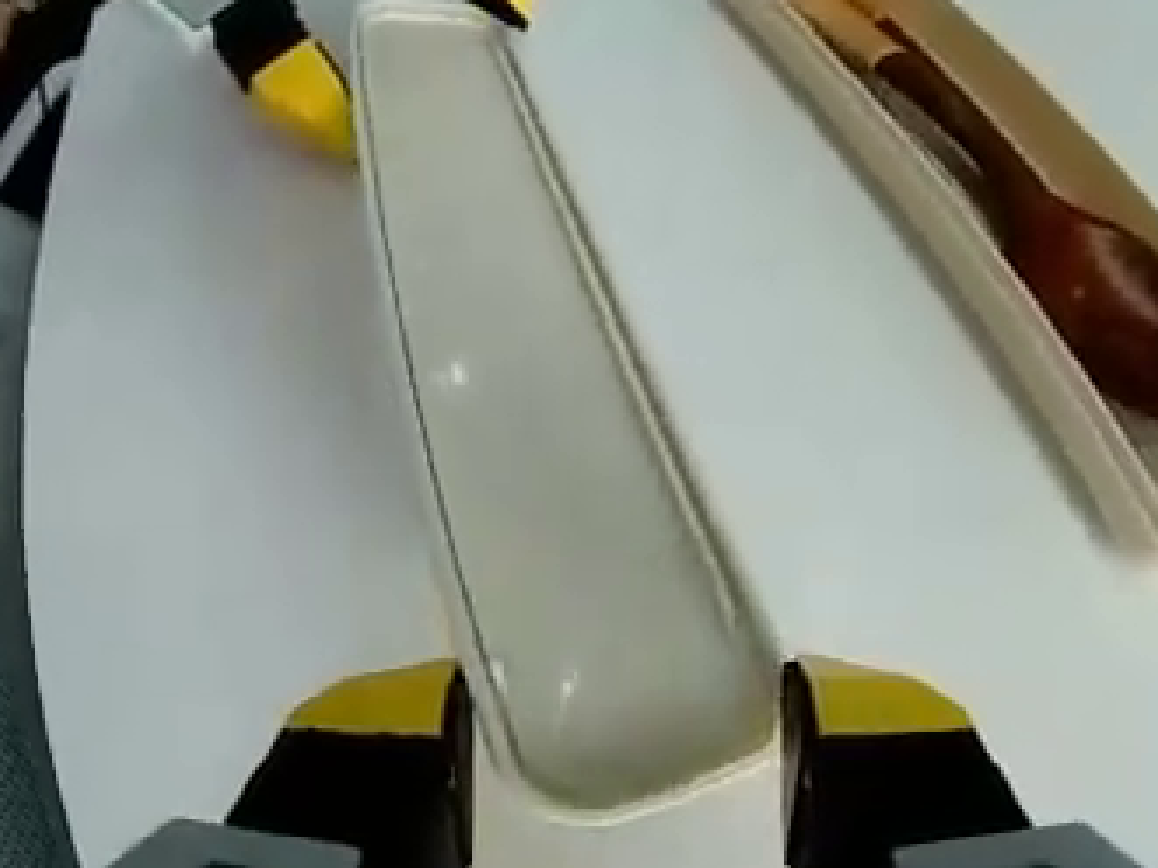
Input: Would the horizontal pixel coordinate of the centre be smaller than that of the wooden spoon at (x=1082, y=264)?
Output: yes
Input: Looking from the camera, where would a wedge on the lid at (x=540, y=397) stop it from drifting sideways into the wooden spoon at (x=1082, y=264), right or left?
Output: right
